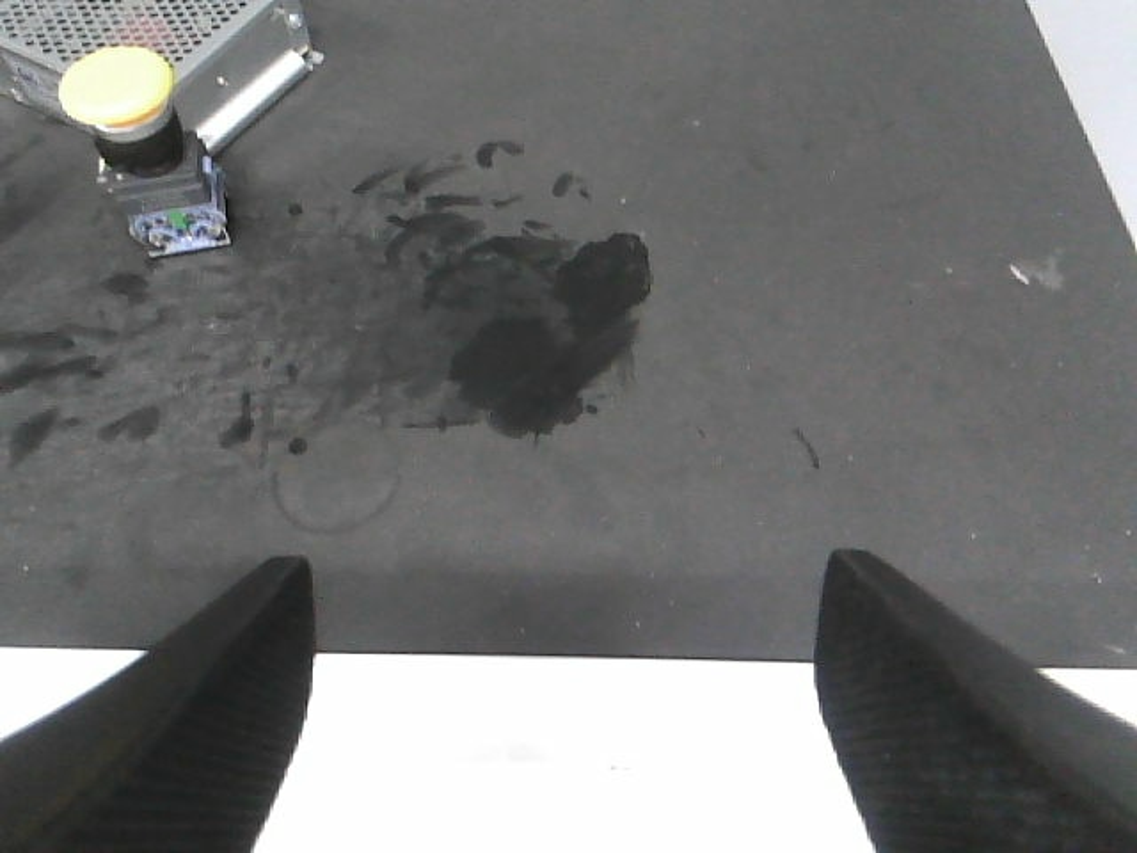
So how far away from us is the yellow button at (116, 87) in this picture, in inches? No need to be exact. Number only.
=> 12
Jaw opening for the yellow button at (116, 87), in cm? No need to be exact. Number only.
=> 4
